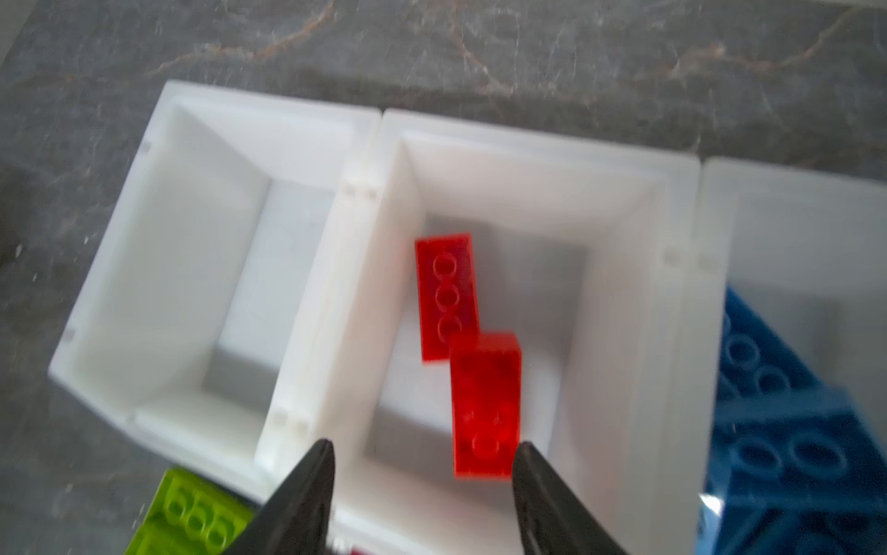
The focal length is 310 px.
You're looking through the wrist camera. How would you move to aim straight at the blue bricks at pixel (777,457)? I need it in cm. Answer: right 13 cm; down 2 cm
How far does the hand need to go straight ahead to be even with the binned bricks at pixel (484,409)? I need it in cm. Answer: about 4 cm
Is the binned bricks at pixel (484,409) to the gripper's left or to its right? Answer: right
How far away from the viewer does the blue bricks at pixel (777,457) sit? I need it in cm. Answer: about 12 cm
